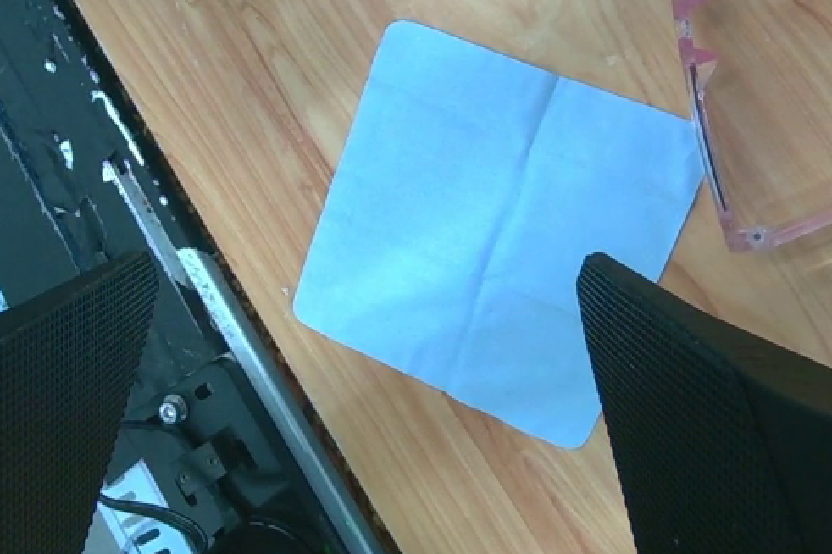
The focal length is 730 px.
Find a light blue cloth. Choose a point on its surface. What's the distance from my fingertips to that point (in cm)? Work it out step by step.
Where the fingertips would meet: pixel (362, 271), depth ~ 14.9 cm
Light blue cloth: pixel (515, 171), depth ~ 28.5 cm
Forward = object depth - fingertip depth = 28.5 - 14.9 = 13.6 cm
Right of the fingertips ~ 5.4 cm
Down from the fingertips ~ -2.1 cm
Distance = sqrt(forward**2 + right**2 + down**2) = sqrt(13.6**2 + 5.4**2 + (-2.1)**2) = 14.8 cm
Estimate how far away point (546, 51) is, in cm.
27.8
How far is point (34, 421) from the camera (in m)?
0.10
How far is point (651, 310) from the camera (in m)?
0.11
